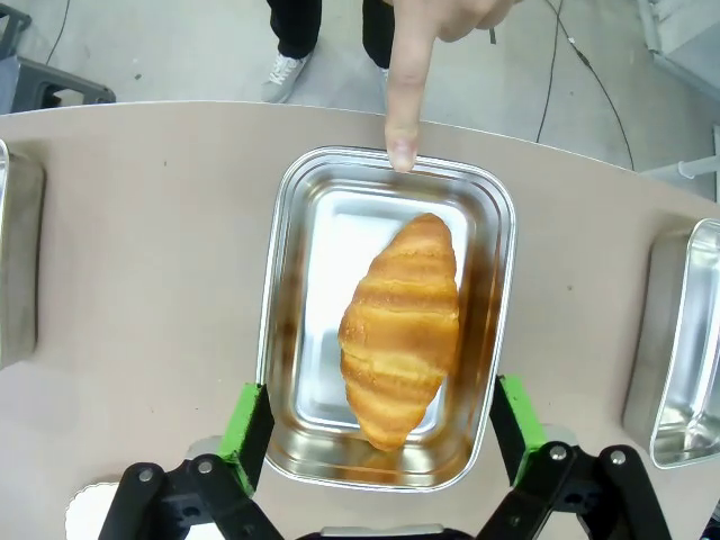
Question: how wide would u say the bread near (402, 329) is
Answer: Roughly 7cm.

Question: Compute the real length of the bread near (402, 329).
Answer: 13cm or so.

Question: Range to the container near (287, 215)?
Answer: It's 21cm away.

